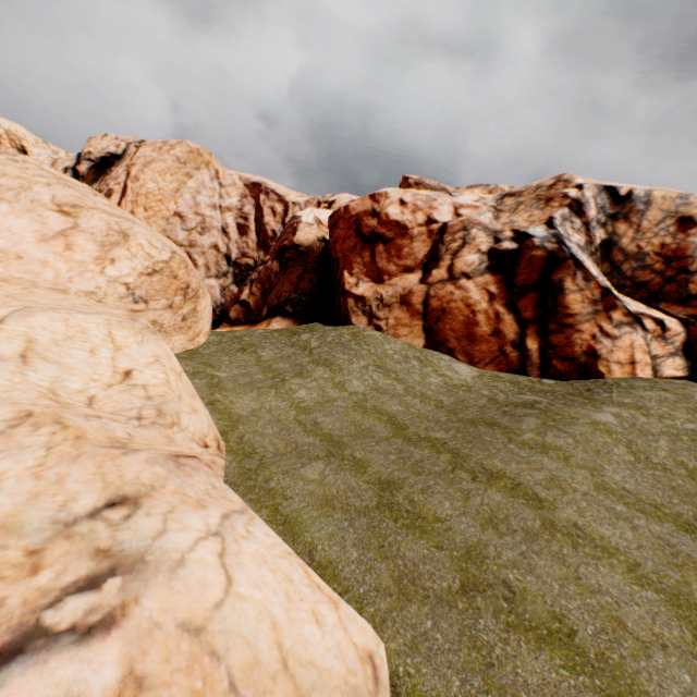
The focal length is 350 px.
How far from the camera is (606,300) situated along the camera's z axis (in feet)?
66.4

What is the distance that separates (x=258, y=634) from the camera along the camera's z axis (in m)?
4.89

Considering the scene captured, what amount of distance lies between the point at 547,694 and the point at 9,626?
7.47m

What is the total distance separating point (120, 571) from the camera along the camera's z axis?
449 centimetres

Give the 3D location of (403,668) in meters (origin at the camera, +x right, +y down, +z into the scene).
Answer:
(0.94, 5.46, 5.95)

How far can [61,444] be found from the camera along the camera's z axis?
6.22 meters

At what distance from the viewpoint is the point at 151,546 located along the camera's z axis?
4910 millimetres

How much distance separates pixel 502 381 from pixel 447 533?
13805 millimetres

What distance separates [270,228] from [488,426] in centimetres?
4131

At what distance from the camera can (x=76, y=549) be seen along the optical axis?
4562mm

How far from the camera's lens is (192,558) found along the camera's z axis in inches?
200

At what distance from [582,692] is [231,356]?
1920cm

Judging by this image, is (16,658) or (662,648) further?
(662,648)

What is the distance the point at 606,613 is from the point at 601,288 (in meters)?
18.6

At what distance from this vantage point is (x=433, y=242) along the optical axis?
24844 mm

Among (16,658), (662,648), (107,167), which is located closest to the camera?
(16,658)

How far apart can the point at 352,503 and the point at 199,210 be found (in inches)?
2139

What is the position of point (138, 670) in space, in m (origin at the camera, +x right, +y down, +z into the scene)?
(-2.26, 3.46, 3.75)

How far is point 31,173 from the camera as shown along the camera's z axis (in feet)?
66.3

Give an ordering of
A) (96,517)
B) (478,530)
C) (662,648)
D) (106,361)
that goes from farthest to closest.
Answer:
(106,361), (478,530), (662,648), (96,517)

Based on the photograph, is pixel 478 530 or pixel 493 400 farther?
pixel 493 400

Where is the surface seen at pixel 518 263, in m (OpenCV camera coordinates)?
(10.62, -5.33, 21.72)
